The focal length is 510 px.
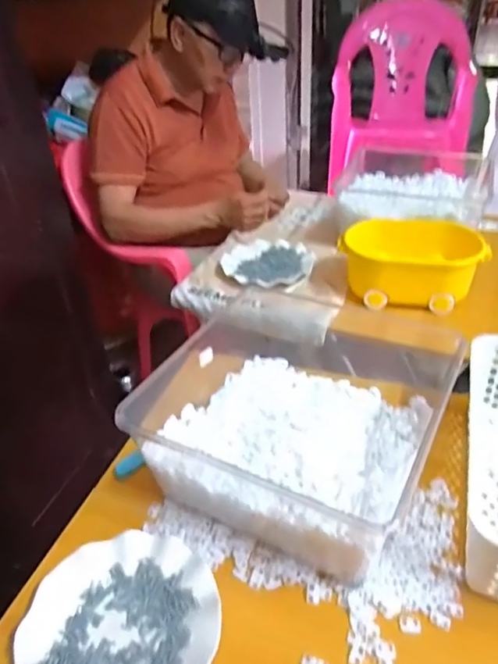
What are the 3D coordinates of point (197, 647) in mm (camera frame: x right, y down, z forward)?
(-46, 284, 462)

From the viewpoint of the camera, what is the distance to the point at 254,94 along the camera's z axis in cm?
248.0

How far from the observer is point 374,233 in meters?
0.942

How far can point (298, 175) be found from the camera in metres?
2.675

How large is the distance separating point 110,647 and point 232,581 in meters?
0.127

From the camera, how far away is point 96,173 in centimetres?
115.8

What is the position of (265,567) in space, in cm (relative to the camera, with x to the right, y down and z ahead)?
(1.7, 24.5, 53.3)

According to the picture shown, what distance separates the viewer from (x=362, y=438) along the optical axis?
623 millimetres

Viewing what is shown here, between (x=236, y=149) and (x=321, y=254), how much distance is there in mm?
500

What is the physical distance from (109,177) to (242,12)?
0.447 metres

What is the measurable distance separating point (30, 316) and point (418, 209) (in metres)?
0.787

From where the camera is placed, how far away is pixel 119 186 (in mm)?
1162

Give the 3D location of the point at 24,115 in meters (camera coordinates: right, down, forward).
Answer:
(-0.343, -0.331, 0.784)

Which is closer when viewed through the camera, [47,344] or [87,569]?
[87,569]

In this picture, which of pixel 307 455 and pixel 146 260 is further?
pixel 146 260

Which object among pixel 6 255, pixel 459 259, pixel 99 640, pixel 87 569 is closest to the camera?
pixel 99 640

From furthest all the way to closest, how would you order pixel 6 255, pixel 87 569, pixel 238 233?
1. pixel 238 233
2. pixel 6 255
3. pixel 87 569

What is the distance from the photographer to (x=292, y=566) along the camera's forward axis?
1.738ft

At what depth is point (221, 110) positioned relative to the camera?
4.241 ft

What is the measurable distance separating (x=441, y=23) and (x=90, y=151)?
1927 mm

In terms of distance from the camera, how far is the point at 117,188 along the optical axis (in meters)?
1.162

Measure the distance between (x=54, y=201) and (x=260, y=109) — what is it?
1893mm
